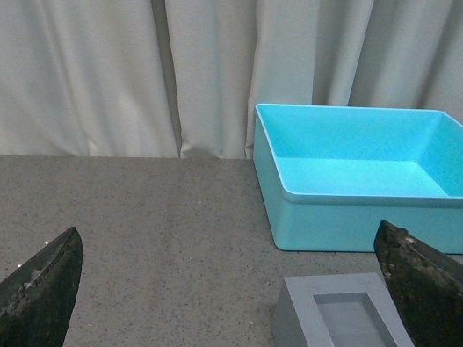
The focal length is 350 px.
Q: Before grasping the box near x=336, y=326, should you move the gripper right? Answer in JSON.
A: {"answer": true}
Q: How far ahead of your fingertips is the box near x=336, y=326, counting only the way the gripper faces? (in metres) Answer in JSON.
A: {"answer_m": 0.112}
